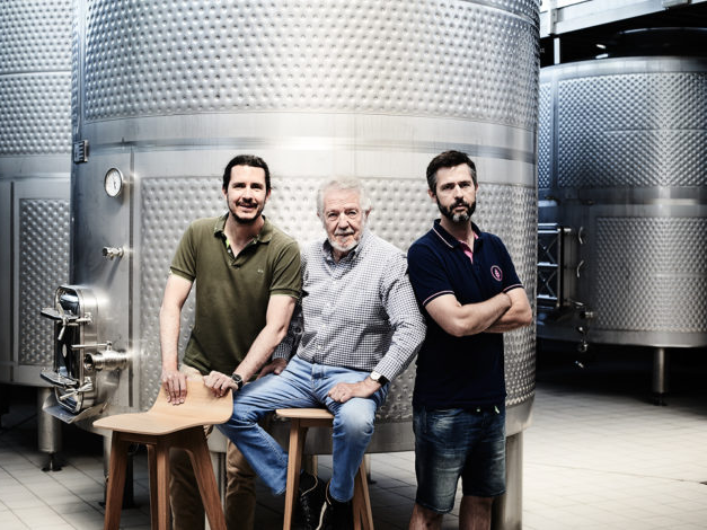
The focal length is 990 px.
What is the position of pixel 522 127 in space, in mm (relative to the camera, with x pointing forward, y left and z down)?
(4505, -771, -624)

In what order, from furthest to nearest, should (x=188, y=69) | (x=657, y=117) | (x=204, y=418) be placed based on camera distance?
(x=657, y=117)
(x=188, y=69)
(x=204, y=418)

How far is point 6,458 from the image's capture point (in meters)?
6.15

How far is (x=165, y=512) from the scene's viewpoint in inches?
129

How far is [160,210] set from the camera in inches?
162

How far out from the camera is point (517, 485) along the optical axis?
458 cm

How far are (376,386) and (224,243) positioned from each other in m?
0.80

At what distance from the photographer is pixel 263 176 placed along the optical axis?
3670mm

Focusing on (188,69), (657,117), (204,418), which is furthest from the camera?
(657,117)

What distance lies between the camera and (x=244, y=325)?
145 inches

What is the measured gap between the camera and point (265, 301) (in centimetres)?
368

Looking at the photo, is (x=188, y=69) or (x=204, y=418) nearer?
(x=204, y=418)

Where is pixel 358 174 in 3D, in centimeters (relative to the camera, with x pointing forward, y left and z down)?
(401, -2, -37)

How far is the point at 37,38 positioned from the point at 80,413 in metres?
2.83

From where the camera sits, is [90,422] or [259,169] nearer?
[259,169]

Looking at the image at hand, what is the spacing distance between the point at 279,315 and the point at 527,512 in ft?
7.15

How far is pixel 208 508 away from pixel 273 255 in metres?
0.93

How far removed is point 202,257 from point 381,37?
1.15 m

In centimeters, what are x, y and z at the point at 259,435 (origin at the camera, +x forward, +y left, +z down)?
(351, 33, 61)

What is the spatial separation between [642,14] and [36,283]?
5.10 metres

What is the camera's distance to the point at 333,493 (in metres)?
3.44

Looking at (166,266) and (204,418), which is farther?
(166,266)

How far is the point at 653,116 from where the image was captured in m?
8.17
